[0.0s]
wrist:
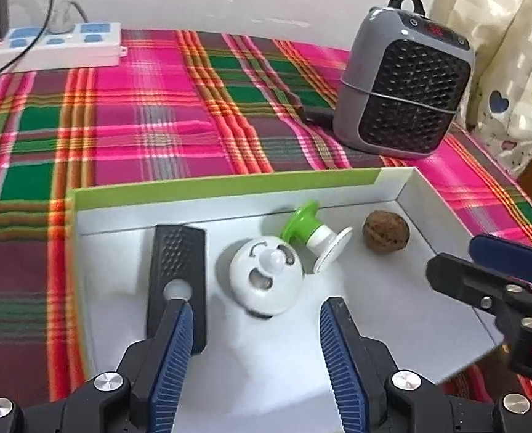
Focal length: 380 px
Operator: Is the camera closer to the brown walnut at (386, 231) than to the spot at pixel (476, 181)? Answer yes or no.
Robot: Yes
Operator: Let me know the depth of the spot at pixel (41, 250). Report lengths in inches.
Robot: 7.3
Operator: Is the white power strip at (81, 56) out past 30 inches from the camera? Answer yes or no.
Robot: No
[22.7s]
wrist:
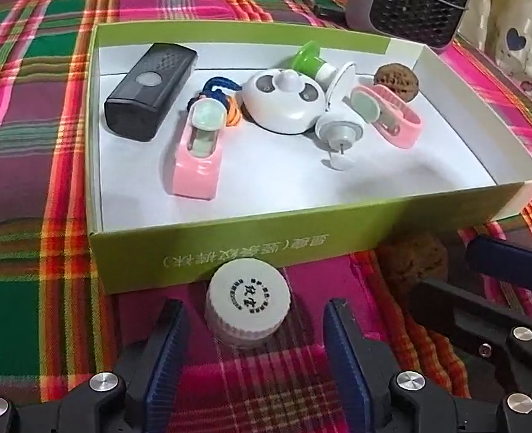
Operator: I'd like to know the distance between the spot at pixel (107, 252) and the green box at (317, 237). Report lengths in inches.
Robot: 2.8
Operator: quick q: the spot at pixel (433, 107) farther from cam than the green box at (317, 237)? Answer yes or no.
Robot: Yes
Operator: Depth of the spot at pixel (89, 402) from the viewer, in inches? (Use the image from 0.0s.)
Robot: 2.7
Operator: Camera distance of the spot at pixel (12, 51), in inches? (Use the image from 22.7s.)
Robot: 8.1
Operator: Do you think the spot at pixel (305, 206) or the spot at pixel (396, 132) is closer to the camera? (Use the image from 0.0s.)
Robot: spot at pixel (305, 206)
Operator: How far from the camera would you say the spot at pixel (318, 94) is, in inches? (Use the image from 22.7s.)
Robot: 7.8
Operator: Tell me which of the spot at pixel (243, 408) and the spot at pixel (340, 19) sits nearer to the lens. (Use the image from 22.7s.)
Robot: spot at pixel (243, 408)
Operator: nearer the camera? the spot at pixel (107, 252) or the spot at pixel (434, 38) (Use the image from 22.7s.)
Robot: spot at pixel (107, 252)
